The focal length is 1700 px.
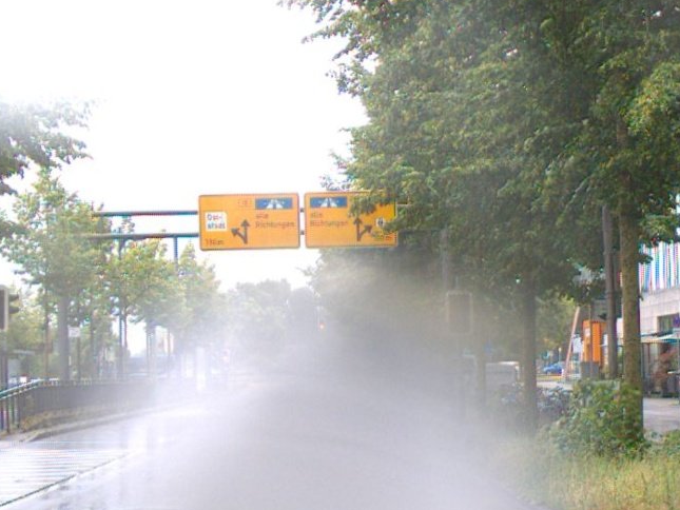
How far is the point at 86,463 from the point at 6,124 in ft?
21.4

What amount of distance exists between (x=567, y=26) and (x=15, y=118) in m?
10.7

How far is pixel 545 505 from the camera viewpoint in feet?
60.6

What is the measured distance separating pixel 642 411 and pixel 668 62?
4.15 meters

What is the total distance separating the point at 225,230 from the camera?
55.5 metres

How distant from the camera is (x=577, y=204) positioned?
2376 cm

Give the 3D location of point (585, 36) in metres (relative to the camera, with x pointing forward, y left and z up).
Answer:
(20.63, -2.98, 2.53)

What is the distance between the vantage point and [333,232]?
2187 inches

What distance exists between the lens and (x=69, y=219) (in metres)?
51.0

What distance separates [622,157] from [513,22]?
289 centimetres

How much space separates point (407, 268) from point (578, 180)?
3871 centimetres

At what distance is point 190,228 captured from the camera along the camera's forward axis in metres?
55.4

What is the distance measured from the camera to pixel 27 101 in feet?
94.1

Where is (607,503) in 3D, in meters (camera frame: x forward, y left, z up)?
(16.12, -2.57, -2.26)

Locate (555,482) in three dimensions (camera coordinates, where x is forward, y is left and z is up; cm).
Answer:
(1886, -241, -242)

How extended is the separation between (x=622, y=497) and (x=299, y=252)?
42118 mm

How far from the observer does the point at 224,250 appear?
182ft

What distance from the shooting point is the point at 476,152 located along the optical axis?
24.5 metres
